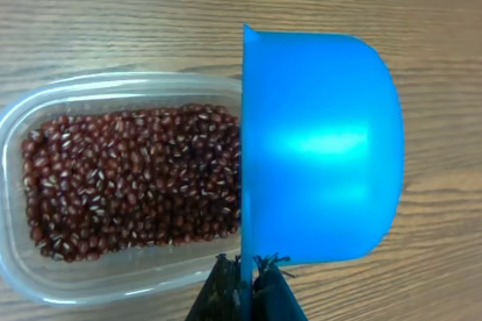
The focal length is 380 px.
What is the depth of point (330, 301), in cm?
32.8
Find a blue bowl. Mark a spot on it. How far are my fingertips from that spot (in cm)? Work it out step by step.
Where the fingertips would meet: pixel (255, 282), depth ≈ 9.5 cm
Blue bowl: pixel (322, 123), depth ≈ 10.1 cm
Forward = object depth - fingertip depth = 10.1 - 9.5 = 0.6 cm
Right of the fingertips ≈ 1.8 cm
Down from the fingertips ≈ -4.0 cm
Distance = √(forward² + right² + down²) = √(0.6² + 1.8² + (-4.0)²) = 4.4 cm
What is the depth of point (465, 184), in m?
0.40
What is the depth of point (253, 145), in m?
0.10
